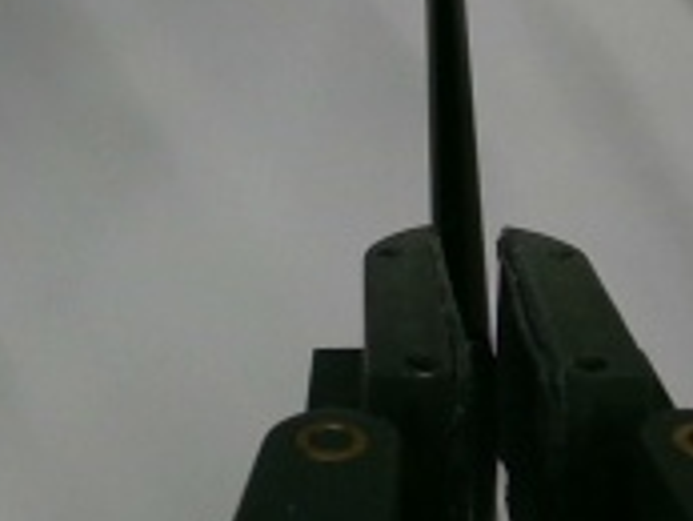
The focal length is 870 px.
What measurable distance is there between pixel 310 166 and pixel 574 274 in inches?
4.81

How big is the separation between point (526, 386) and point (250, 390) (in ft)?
0.392

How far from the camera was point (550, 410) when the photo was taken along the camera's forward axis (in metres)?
0.075

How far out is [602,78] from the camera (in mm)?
205

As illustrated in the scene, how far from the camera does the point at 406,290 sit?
0.289 ft

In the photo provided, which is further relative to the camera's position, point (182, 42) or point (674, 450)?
point (182, 42)

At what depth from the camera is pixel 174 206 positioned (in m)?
0.211

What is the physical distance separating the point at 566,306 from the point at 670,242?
11.5 cm

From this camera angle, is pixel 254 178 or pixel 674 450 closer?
pixel 674 450

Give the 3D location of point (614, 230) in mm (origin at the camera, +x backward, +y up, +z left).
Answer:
(-193, 7, -61)

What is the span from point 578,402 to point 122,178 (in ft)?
0.536

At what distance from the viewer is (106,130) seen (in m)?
0.220

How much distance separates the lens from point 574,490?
7.4cm

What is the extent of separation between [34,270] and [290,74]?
78 millimetres

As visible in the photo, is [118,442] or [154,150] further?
[154,150]

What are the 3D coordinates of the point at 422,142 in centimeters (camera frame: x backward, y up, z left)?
(-20.7, 2.8, -1.8)

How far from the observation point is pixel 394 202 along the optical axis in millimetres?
203

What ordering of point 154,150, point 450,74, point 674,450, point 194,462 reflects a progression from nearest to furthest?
point 674,450 → point 450,74 → point 194,462 → point 154,150

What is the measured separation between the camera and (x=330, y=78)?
0.707 feet

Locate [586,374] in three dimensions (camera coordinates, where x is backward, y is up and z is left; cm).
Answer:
(-7.5, -1.0, -2.1)

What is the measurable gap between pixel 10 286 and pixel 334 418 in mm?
159

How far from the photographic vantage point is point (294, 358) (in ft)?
0.641

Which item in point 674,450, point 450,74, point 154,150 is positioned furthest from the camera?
point 154,150
